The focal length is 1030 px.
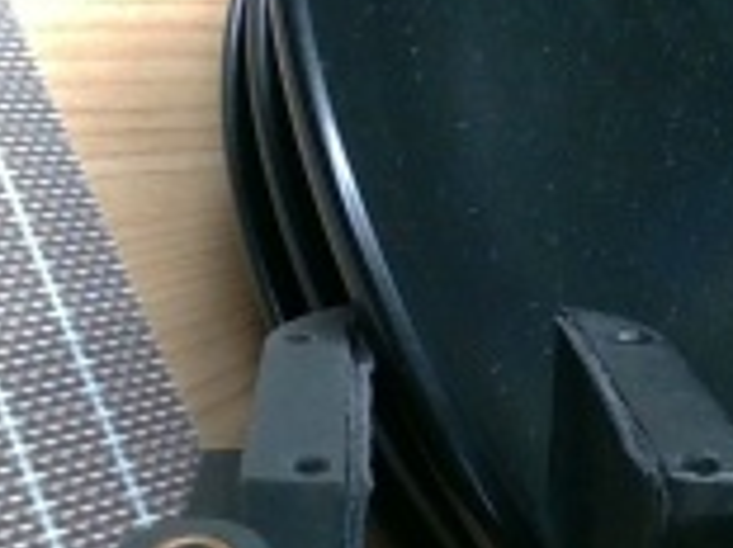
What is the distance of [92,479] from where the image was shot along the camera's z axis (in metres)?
0.136

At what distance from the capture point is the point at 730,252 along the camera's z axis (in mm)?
201

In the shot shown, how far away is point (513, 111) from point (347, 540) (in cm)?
11.7

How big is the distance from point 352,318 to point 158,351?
0.061m

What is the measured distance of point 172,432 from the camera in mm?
147

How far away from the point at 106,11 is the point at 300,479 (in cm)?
13.2

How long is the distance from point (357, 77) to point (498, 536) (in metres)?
0.070

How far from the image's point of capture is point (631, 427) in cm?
8.2

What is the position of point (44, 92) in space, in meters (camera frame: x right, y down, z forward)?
(-0.051, -0.029, 0.165)

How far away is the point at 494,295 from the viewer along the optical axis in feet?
0.495

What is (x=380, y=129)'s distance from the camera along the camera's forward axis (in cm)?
14.2

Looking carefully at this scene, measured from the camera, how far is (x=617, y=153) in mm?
192

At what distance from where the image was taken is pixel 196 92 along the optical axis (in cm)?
18.5

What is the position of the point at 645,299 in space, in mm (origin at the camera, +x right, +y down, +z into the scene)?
(49, 5, 181)

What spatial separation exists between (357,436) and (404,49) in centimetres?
9.0

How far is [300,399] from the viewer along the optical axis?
8.4 cm

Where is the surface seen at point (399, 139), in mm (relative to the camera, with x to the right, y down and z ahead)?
(5, -19, 148)

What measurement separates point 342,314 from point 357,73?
50 millimetres
